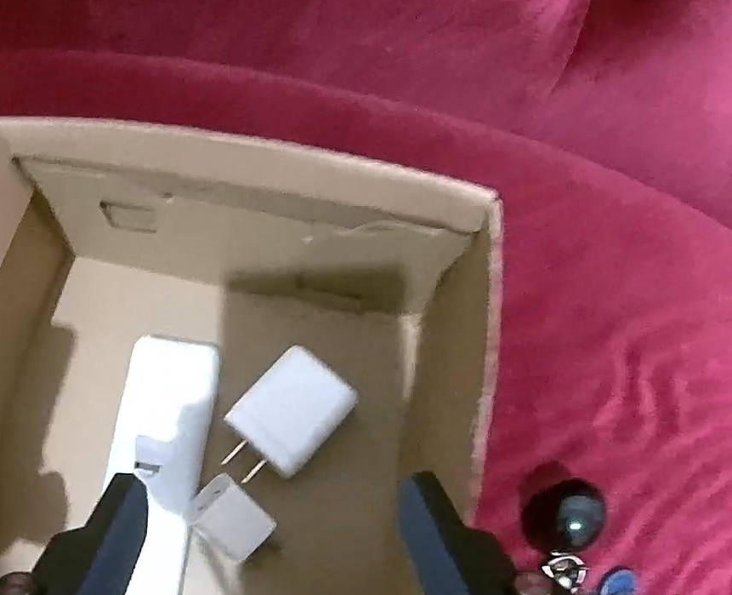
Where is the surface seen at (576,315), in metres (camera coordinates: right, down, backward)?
(0.132, 0.009, -0.309)

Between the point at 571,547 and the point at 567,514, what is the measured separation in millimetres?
19

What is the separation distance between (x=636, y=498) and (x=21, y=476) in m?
0.34

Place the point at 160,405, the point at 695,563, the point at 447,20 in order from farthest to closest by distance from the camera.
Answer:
the point at 447,20 > the point at 695,563 > the point at 160,405

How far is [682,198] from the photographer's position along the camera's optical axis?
1.276ft

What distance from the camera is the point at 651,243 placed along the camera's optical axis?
13.79 inches

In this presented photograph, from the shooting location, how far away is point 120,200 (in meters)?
0.22

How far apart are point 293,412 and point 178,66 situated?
0.30 metres

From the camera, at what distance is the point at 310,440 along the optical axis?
225 mm

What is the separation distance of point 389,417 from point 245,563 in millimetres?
103

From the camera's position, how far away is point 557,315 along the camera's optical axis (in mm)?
307

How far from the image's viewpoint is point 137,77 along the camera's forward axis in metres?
0.36

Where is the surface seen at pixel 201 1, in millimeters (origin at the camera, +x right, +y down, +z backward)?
(-112, -225, -335)

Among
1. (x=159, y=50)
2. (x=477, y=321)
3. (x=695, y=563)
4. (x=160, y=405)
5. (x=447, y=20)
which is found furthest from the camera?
(x=159, y=50)

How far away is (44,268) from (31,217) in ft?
0.12

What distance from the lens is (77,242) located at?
259 mm

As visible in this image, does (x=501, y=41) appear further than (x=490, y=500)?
Yes

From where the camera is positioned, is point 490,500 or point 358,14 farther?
point 358,14

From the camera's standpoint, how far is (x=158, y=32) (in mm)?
360

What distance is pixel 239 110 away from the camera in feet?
1.16

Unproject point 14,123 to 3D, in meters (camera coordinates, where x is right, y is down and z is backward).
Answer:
(-0.142, -0.077, -0.175)

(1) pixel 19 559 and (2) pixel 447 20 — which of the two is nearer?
(1) pixel 19 559

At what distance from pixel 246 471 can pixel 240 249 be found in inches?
4.24
